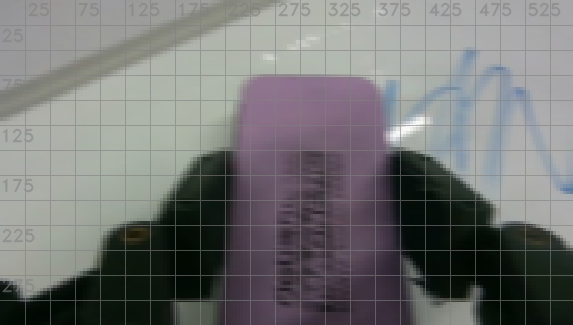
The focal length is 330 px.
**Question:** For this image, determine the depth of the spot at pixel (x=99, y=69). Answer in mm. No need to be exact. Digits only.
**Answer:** 169

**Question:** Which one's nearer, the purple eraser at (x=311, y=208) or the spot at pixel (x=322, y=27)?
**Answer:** purple eraser at (x=311, y=208)

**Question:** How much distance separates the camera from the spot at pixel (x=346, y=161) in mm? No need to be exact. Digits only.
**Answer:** 92

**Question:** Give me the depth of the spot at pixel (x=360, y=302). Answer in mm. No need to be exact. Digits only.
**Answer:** 76

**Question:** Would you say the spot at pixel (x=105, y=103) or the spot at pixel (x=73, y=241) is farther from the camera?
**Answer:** spot at pixel (x=105, y=103)

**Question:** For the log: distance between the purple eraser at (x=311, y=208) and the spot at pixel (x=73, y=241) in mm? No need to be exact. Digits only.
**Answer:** 104

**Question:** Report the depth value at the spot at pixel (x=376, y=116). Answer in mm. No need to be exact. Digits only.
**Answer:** 99

